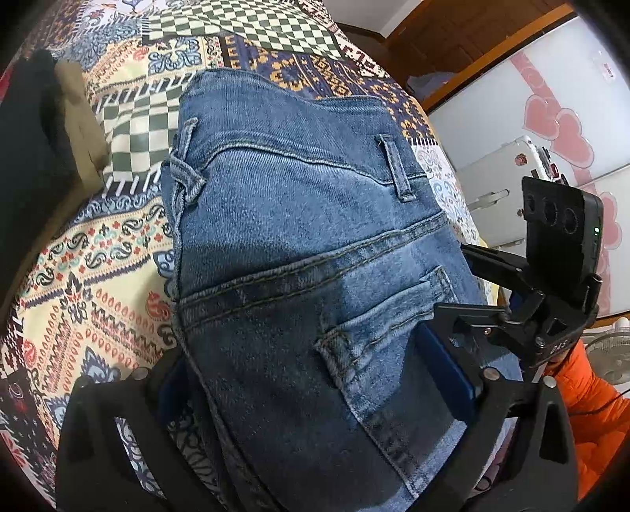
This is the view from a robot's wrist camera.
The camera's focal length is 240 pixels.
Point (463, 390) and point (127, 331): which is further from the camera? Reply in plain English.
The more distant is point (127, 331).
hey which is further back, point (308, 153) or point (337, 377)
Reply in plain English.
The farther one is point (308, 153).
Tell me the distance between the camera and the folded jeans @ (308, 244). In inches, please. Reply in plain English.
4.1 inches from the camera.
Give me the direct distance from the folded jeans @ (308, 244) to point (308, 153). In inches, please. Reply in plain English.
My estimate is 1.9 inches.
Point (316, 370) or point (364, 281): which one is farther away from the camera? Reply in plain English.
Point (364, 281) is deeper.
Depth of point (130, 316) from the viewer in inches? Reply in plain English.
The depth is 3.9 inches.
